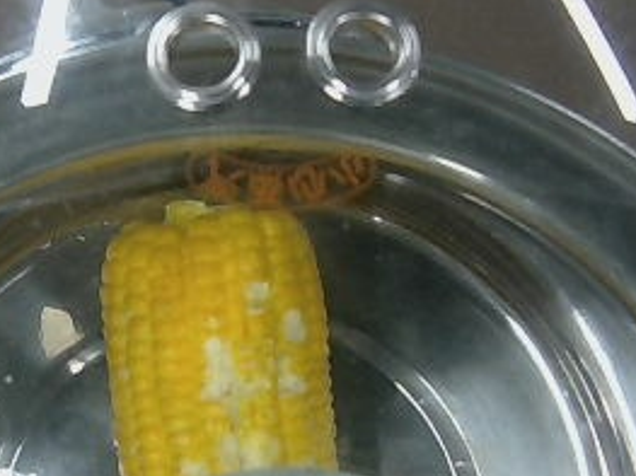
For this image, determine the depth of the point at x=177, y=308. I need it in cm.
about 24.1 cm
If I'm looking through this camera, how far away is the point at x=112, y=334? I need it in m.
about 0.251 m
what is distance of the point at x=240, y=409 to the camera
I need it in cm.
about 24.0 cm
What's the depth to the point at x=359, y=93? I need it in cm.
about 21.0 cm
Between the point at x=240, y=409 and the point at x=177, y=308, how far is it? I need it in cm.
about 2.6 cm
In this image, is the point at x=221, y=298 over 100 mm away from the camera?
yes
